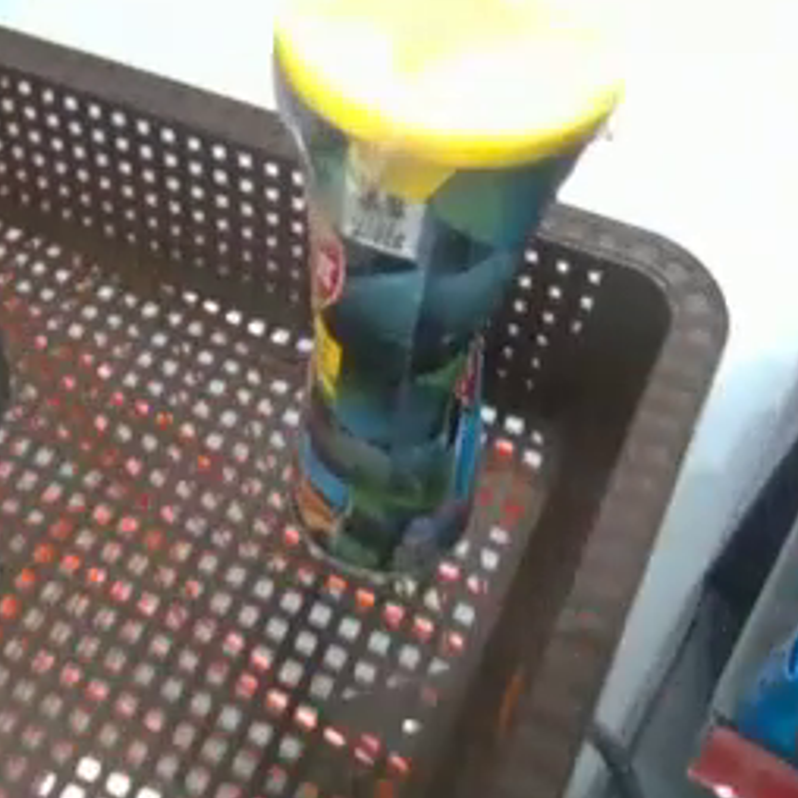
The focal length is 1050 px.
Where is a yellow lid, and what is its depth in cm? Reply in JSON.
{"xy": [460, 73], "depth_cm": 20.1}
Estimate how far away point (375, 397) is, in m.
0.272
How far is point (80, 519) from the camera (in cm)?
38.3
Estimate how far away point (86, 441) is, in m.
0.400
